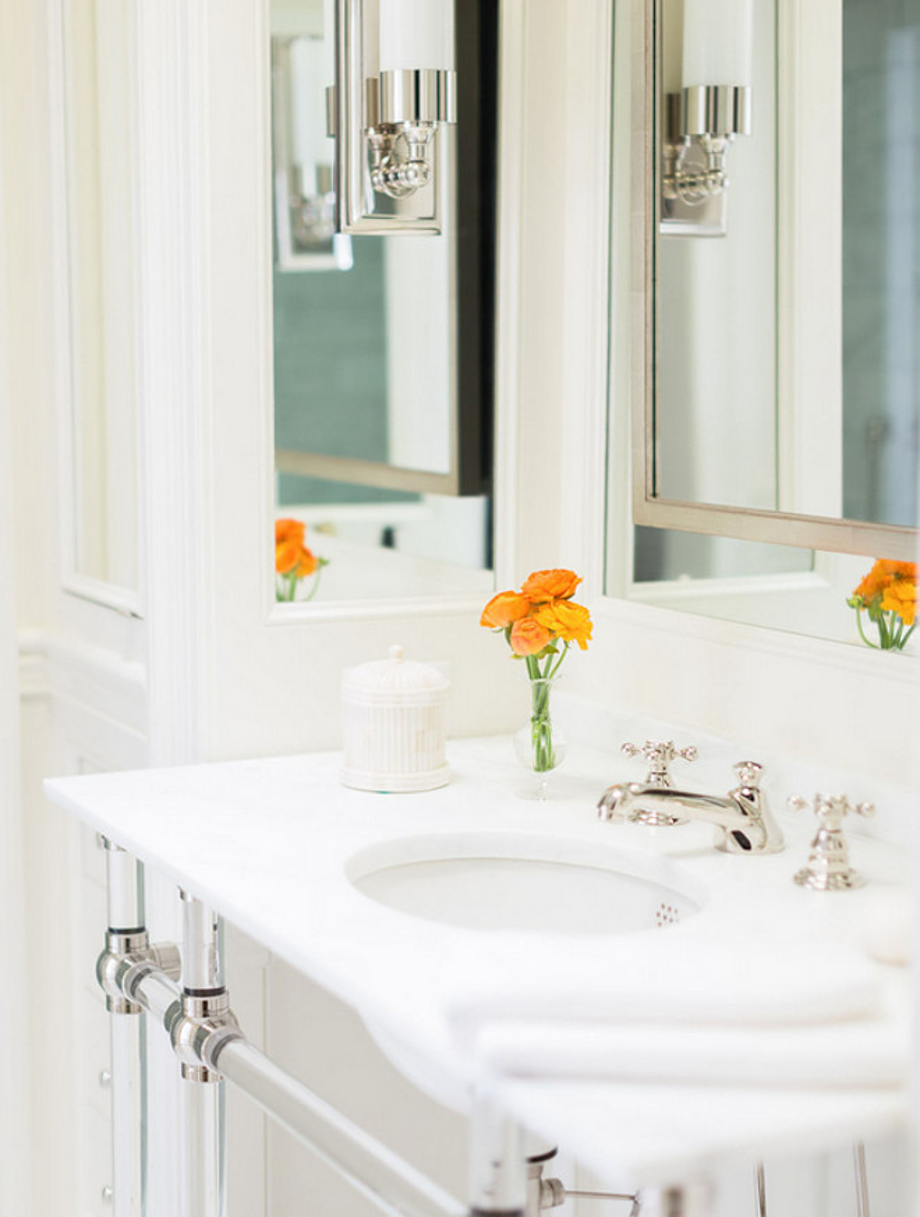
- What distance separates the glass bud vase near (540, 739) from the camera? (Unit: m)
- 2.2 m
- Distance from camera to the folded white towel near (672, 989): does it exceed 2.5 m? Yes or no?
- no
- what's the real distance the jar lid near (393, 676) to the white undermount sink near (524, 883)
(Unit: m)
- 0.3 m
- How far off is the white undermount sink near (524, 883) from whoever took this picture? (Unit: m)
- 2.1 m
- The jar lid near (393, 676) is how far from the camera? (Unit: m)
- 2.2 m
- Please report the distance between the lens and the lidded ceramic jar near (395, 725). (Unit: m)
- 2.2 m
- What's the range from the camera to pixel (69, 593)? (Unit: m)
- 2.7 m
